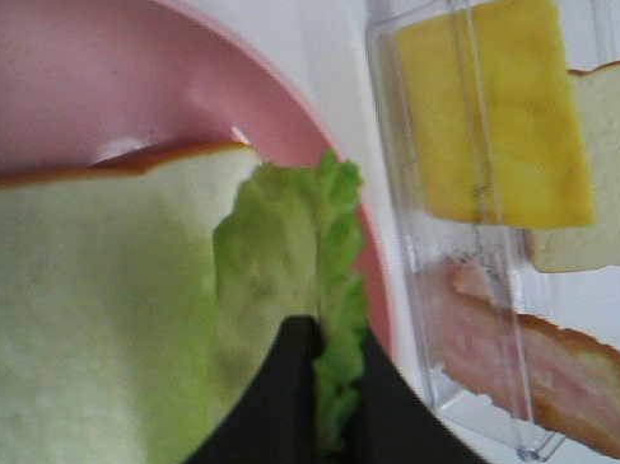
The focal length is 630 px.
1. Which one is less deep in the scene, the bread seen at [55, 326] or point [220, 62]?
bread seen at [55, 326]
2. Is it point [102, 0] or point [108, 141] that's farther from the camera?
point [108, 141]
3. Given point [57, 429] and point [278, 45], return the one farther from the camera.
point [278, 45]
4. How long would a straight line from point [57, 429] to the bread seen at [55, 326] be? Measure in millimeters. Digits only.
23
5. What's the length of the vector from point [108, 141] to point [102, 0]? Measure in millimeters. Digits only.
40
